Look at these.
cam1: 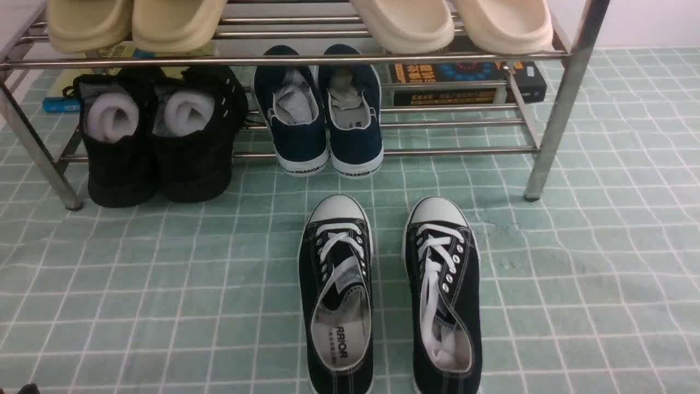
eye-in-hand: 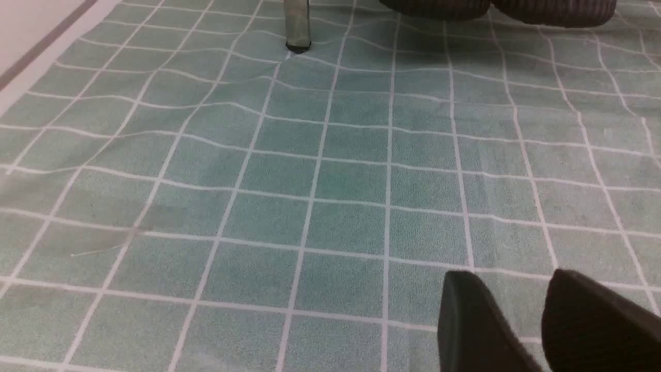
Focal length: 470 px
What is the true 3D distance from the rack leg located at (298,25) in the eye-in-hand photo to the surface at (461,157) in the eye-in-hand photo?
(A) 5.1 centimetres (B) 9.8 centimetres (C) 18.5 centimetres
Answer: (C) 18.5 centimetres
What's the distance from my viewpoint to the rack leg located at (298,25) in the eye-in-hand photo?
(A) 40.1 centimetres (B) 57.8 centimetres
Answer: (A) 40.1 centimetres
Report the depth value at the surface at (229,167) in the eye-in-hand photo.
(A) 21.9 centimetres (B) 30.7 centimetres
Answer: (B) 30.7 centimetres
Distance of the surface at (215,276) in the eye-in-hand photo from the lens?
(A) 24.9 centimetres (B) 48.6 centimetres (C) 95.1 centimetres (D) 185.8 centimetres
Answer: (A) 24.9 centimetres
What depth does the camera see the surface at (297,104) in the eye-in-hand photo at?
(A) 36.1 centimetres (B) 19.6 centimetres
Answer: (A) 36.1 centimetres
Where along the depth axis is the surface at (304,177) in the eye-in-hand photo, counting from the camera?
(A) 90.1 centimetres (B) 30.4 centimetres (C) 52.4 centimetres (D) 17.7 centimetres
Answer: (B) 30.4 centimetres
